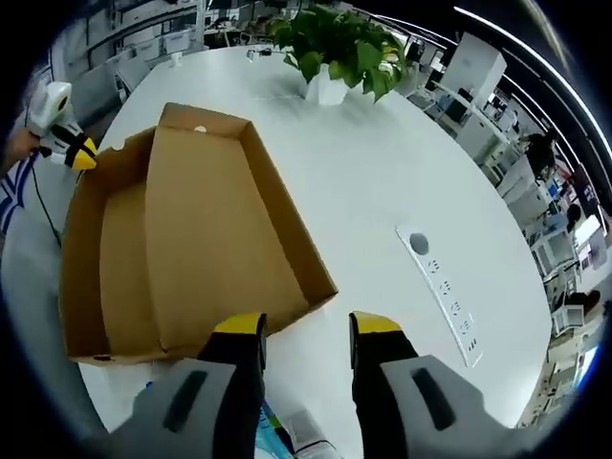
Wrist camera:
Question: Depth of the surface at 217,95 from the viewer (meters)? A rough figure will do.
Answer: 0.45

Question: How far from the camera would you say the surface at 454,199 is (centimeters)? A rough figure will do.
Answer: 38

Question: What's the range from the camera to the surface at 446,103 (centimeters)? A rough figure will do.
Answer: 282

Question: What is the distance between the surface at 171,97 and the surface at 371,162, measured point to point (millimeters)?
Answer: 634

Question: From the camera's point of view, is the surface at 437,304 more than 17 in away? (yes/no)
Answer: No

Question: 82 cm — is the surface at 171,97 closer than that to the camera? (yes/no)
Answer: Yes

